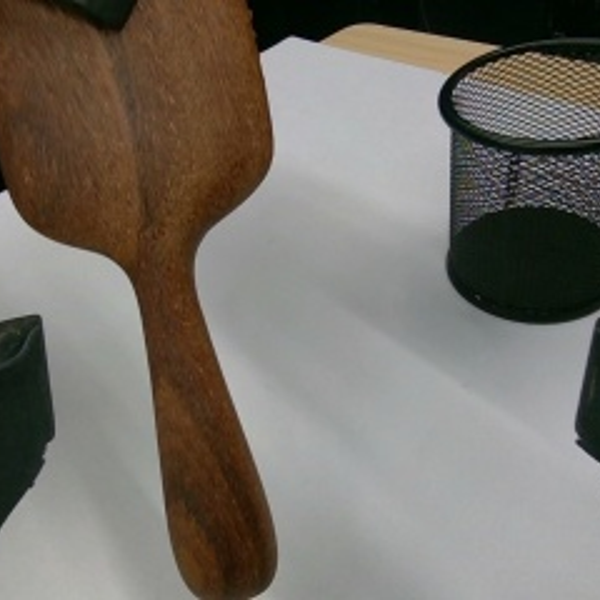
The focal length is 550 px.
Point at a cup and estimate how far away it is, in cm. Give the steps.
Pixel: (561, 108)
Opposite edges: (484, 307), (588, 39)
Size in the image = √((588 − 484)² + (307 − 39)²) = 287 px
Physical size ≈ 12.4 cm
Depth = focal length × physical size ÷ size in the image = 550 × 12.4 ÷ 287 = 23.8 cm
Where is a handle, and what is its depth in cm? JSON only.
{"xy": [223, 538], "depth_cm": 14.8}
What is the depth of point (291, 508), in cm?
22.1
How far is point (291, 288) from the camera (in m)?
0.311
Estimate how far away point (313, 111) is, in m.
0.456
